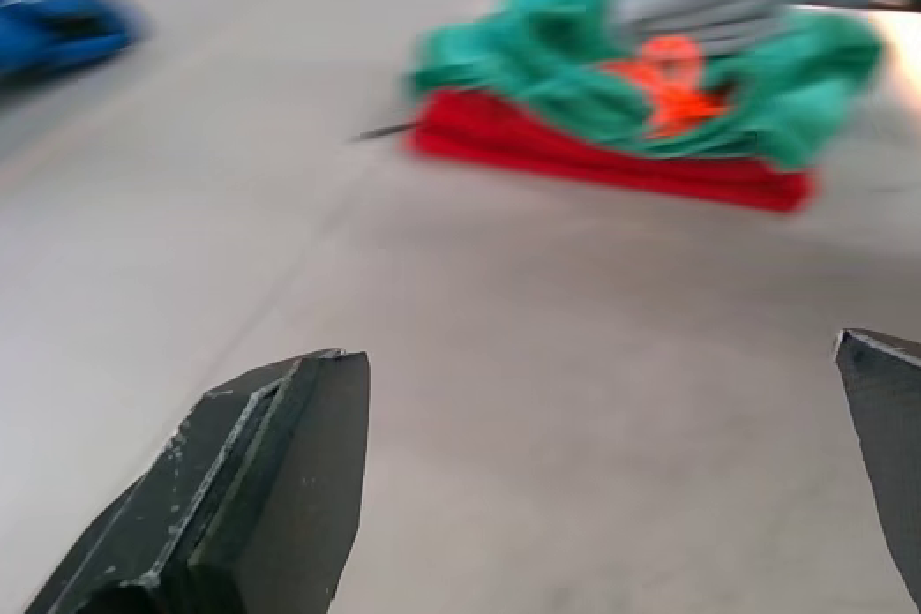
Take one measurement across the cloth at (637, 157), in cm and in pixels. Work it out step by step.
Actual size ≈ 22.0 cm
Edge pixels: (421, 116), (811, 190)
Size in the image = √((811 − 421)² + (190 − 116)²) = 397 px
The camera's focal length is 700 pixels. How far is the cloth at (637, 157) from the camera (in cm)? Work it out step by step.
Depth = focal length × actual size / size in the image = 700 × 22.0 / 397 = 38.8 cm
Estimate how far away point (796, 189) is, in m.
0.355
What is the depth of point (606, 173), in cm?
37.4
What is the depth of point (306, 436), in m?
0.072
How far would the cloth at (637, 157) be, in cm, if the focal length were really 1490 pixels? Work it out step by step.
Depth = focal length × actual size / size in the image = 1490 × 22.0 / 397 = 82.6 cm
